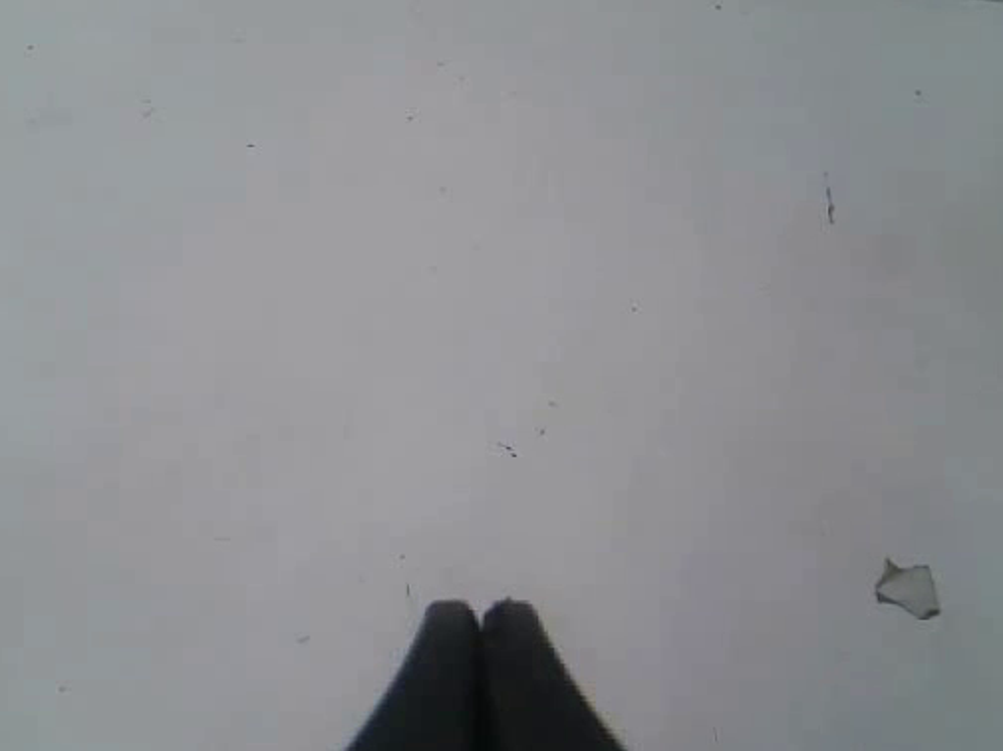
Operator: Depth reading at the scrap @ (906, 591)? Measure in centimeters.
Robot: The scrap @ (906, 591) sits about 32.4 centimetres away.
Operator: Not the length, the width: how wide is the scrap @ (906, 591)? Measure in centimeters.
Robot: Somewhere near 1.9 centimetres.
